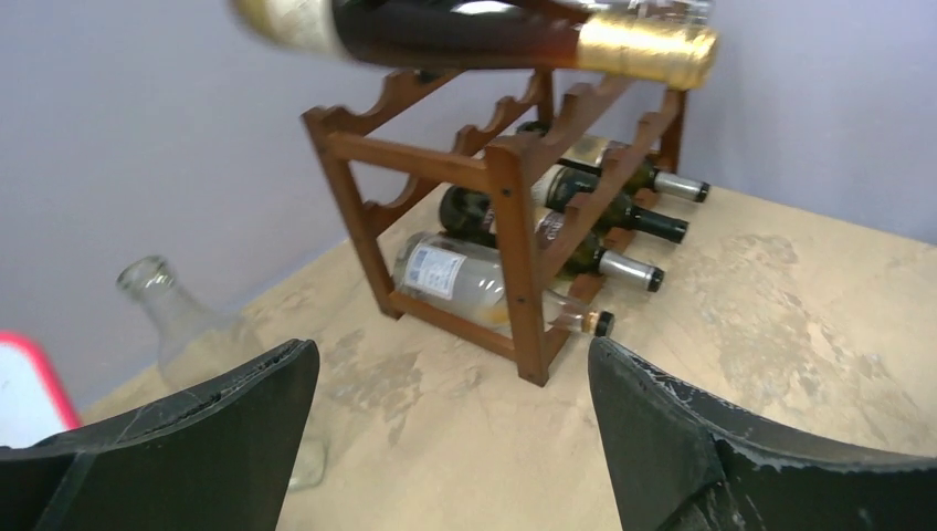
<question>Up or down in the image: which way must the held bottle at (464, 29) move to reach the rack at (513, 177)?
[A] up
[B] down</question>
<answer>B</answer>
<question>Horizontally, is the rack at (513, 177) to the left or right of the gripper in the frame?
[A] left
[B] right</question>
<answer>B</answer>
